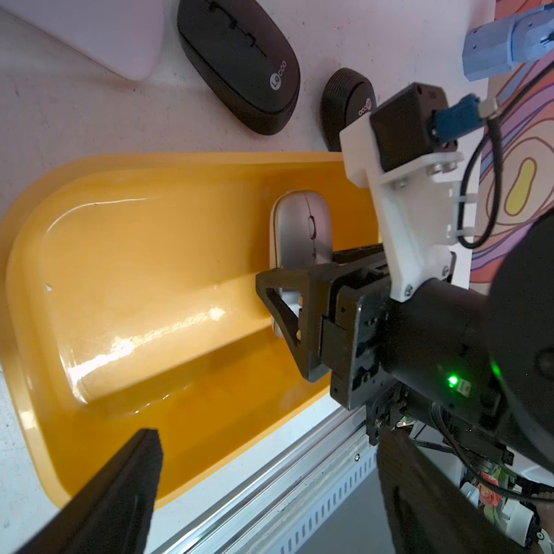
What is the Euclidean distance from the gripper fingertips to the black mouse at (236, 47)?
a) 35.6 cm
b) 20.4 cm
b
